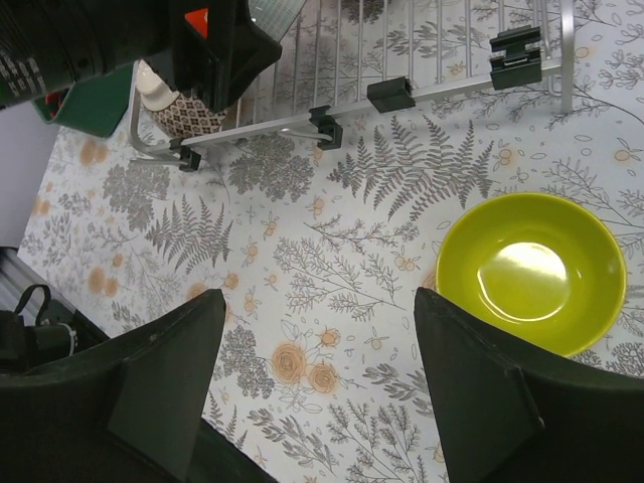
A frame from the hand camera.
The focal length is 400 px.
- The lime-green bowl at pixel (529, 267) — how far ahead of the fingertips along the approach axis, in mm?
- approximately 96 mm
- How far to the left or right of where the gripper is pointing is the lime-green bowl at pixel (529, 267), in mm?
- 156 mm to the right
